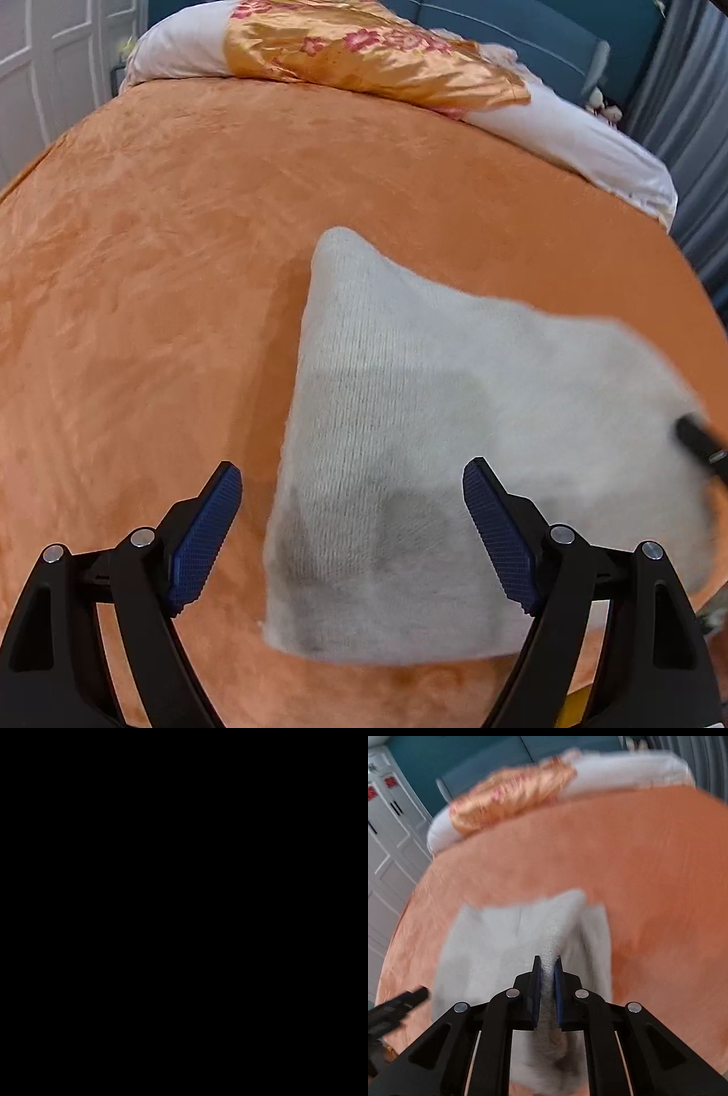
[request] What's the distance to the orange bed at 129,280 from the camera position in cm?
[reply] 25.5 cm from the camera.
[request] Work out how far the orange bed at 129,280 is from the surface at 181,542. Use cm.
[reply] Somewhere around 27.7 cm.
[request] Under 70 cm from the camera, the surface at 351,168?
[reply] yes
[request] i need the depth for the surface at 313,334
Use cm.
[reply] It's 19.5 cm away.
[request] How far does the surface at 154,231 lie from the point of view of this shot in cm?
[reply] 28.9 cm, roughly.
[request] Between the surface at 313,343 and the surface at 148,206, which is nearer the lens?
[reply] Should be the surface at 313,343.
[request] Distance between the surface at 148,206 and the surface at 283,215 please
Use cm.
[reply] Around 16.3 cm, point to point.
